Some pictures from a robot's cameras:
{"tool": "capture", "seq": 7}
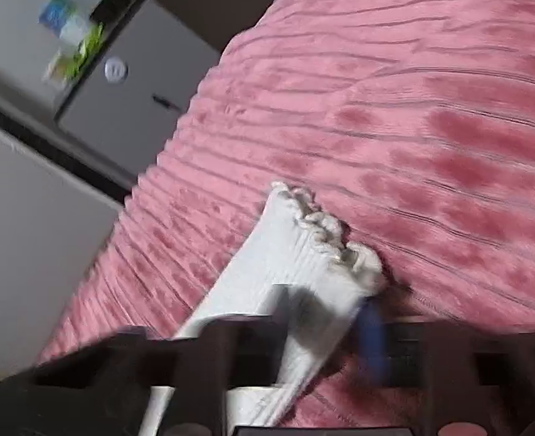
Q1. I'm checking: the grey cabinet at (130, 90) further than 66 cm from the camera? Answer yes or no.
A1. yes

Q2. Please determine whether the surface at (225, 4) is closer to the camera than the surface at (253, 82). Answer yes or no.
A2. no

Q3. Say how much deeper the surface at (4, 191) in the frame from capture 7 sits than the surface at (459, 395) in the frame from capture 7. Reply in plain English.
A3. How much farther the surface at (4, 191) in the frame from capture 7 is than the surface at (459, 395) in the frame from capture 7 from the camera: 148.1 cm.

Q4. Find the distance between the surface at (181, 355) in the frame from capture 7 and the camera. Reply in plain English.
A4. The surface at (181, 355) in the frame from capture 7 lies at roughly 8.4 cm from the camera.

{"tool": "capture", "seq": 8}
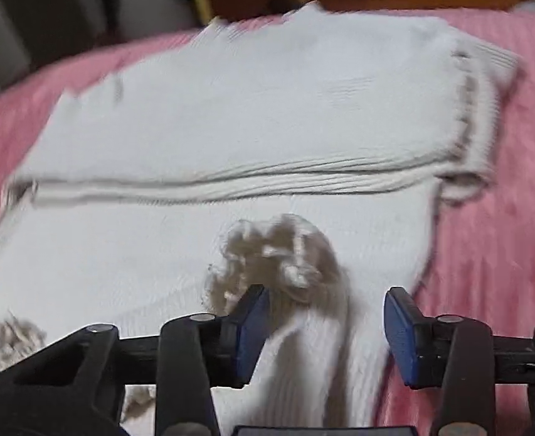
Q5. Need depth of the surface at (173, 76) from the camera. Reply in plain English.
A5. Relative to the camera, the surface at (173, 76) sits at a depth of 46.3 cm.

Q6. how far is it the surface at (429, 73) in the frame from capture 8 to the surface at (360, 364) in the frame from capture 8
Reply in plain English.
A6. Taking depth into account, the surface at (429, 73) in the frame from capture 8 and the surface at (360, 364) in the frame from capture 8 are 18.7 cm apart.

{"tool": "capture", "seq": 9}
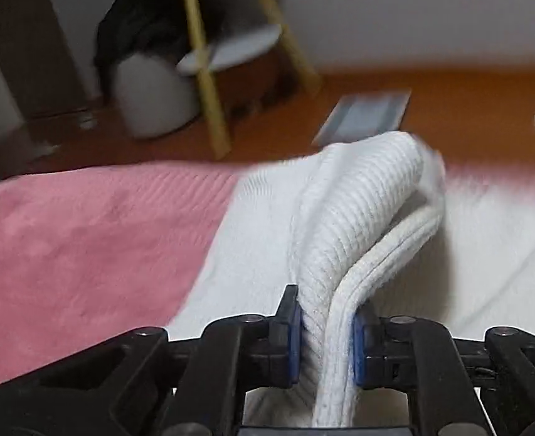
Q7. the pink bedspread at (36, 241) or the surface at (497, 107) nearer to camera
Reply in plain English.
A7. Between the surface at (497, 107) and the pink bedspread at (36, 241), the nearer to the camera turns out to be the pink bedspread at (36, 241).

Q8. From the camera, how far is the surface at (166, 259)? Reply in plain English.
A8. The distance between the lens and the surface at (166, 259) is 33.5 cm.

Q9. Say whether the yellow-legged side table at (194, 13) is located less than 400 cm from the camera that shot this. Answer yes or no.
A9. yes

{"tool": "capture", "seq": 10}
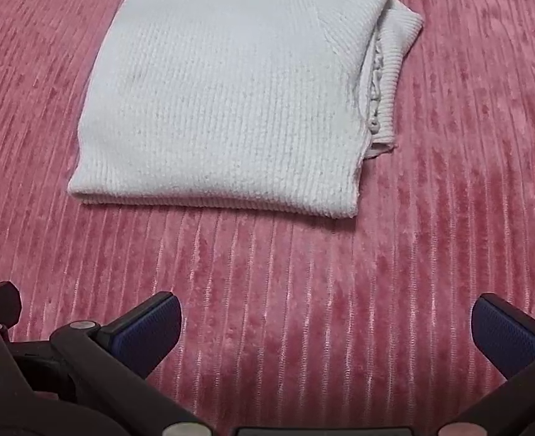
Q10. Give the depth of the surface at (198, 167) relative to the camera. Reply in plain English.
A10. Measured from the camera, the surface at (198, 167) is 27.0 cm away.

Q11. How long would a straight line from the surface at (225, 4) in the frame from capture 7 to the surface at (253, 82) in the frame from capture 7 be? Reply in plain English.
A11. The surface at (225, 4) in the frame from capture 7 and the surface at (253, 82) in the frame from capture 7 sit about 135.1 cm from each other.

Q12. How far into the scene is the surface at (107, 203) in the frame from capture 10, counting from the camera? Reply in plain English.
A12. Measured from the camera, the surface at (107, 203) in the frame from capture 10 is 32.1 cm away.

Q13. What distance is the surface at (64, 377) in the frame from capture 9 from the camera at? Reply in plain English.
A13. Relative to the camera, the surface at (64, 377) in the frame from capture 9 sits at a depth of 7.5 cm.

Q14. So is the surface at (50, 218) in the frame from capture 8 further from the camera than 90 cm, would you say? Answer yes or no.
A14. no

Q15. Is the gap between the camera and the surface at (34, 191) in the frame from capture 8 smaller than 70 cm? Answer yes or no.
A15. yes

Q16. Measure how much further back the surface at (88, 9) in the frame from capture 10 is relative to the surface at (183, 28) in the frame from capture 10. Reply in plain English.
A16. Measured from the camera, the surface at (88, 9) in the frame from capture 10 sits behind the surface at (183, 28) in the frame from capture 10 by 9.1 cm.

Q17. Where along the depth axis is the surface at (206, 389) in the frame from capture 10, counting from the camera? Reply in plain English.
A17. Along the camera's viewing axis, the surface at (206, 389) in the frame from capture 10 is 26.5 cm out.

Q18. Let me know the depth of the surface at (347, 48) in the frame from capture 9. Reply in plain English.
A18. The surface at (347, 48) in the frame from capture 9 lies at roughly 169.9 cm from the camera.

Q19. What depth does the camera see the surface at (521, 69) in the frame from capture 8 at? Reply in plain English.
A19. The camera's distance to the surface at (521, 69) in the frame from capture 8 comes out to 27.3 cm.

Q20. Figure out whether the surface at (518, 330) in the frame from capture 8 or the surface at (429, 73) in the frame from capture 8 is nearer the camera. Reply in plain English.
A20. The surface at (429, 73) in the frame from capture 8 and the surface at (518, 330) in the frame from capture 8 differ in depth, and the closer of them is the surface at (518, 330) in the frame from capture 8.

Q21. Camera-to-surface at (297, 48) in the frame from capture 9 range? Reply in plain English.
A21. Seen from the camera, the surface at (297, 48) in the frame from capture 9 lies at a depth of 177.1 cm.

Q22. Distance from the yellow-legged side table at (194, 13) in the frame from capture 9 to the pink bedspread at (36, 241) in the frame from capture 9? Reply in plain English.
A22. The straight-line distance between the pink bedspread at (36, 241) in the frame from capture 9 and the yellow-legged side table at (194, 13) in the frame from capture 9 is 124.2 cm.

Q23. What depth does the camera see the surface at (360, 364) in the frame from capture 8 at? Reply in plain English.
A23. Looking through the camera, the surface at (360, 364) in the frame from capture 8 is about 16.3 cm away.

